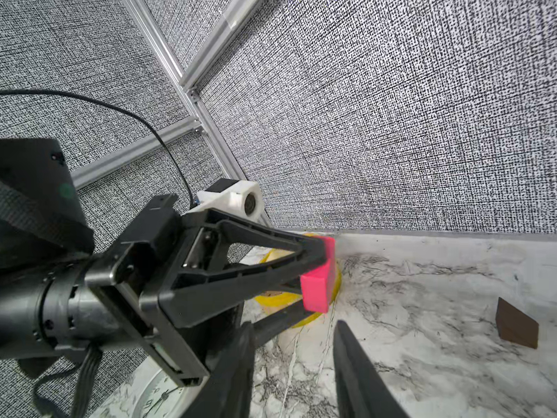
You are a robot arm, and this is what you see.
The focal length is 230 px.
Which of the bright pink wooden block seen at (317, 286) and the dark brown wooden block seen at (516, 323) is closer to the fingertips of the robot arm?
the bright pink wooden block
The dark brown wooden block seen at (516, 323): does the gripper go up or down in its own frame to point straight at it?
down
